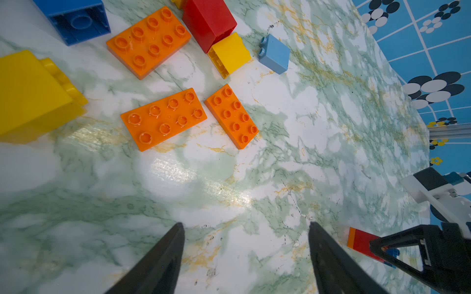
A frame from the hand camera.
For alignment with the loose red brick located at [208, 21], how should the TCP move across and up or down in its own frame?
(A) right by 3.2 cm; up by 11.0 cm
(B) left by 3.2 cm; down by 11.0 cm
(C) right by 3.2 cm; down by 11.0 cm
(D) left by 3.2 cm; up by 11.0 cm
(D)
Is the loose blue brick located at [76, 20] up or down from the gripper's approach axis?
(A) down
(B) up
(B)
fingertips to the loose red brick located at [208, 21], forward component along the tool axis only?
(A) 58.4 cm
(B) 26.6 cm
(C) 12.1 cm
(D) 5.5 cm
(C)
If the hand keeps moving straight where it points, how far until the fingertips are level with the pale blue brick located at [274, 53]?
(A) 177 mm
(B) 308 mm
(A)
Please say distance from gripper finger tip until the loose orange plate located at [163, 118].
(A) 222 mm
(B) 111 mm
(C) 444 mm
(B)
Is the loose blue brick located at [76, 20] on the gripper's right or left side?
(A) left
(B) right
(A)
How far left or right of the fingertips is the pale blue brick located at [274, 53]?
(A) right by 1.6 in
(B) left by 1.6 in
(A)
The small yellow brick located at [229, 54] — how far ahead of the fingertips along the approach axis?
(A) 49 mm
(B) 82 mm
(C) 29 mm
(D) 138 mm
(D)
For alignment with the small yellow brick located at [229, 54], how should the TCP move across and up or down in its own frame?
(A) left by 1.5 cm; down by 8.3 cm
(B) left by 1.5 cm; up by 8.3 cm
(B)
